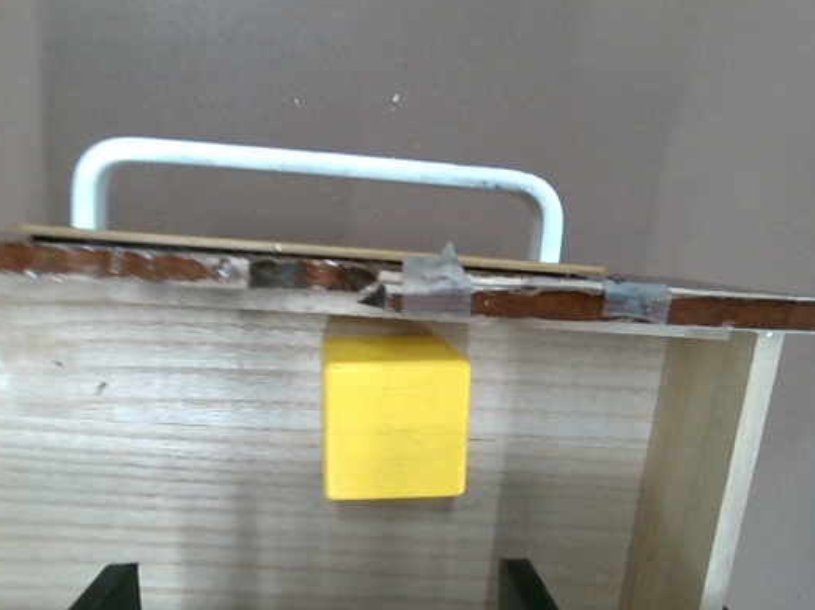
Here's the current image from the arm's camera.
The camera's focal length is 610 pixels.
Going 2 centimeters along the direction the fingers point: short of the yellow block still?
Answer: Yes
What would it take, sideways and vertically, for the arm to point at the yellow block (centimetres)? A rough figure will do.
Answer: 2 right; 4 up
Does reaching the handle mean moving the hand left or right?
Answer: left
How much further along its pointing direction must the tool tip go to reach the level of the handle (centimetres)? A rough figure will do. Leave out the unit.
Answer: 5
